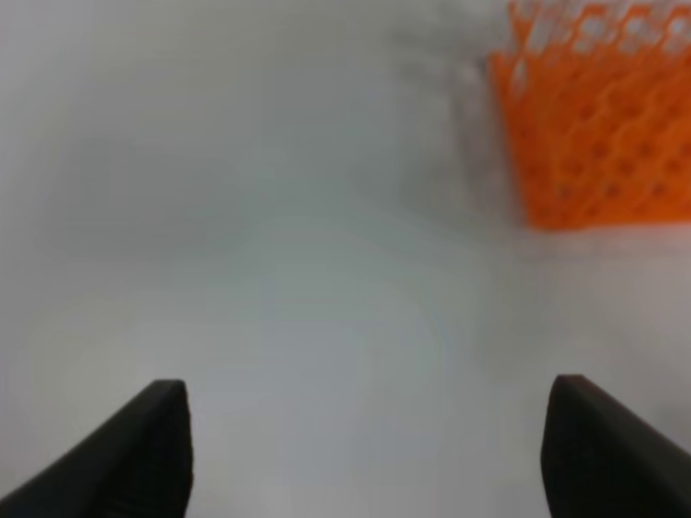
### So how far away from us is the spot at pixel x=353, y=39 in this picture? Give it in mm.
538

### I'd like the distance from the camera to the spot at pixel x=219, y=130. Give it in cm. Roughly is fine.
47

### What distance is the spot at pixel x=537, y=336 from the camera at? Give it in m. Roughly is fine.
0.42

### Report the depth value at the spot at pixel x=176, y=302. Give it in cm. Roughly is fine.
40

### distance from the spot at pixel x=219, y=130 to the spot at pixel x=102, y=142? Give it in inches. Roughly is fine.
3

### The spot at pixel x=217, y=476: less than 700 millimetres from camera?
yes

